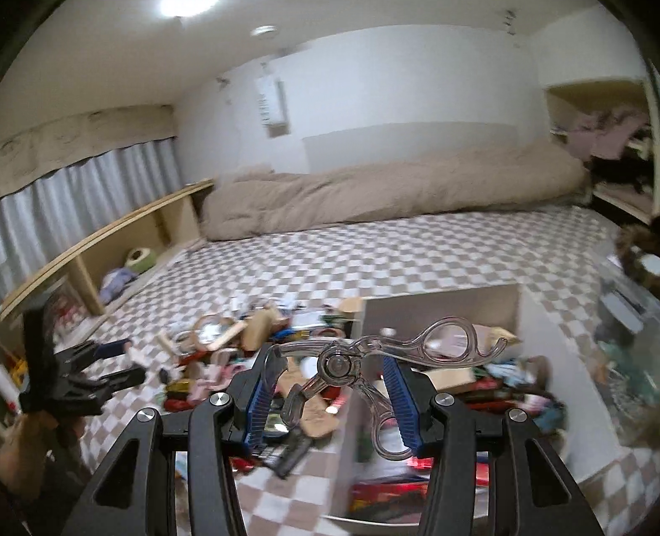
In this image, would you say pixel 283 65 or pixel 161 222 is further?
pixel 161 222

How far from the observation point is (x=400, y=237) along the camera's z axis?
84.3cm

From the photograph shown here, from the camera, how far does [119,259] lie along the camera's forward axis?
96.1 cm

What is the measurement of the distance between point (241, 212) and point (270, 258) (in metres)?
0.393

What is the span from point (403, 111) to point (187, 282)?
48.81 inches

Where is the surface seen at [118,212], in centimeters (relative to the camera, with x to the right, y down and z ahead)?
(-108.8, -30.8, 99.1)

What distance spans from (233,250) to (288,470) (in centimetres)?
95.6

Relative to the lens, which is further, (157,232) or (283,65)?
(157,232)

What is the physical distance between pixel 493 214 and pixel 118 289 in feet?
5.021

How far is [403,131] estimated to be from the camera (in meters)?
1.138

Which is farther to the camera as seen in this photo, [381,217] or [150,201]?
[150,201]

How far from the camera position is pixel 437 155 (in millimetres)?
1065

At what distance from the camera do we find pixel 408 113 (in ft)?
3.577

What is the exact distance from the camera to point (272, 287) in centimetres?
73.0

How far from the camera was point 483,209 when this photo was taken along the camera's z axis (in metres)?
0.888

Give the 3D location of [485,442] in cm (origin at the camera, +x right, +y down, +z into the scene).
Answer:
(4.9, 5.4, 5.7)

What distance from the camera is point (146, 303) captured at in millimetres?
754

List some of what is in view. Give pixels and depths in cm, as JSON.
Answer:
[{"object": "wooden shelf", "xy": [119, 238], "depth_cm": 96.4}, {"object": "container", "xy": [439, 306], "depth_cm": 36.7}]
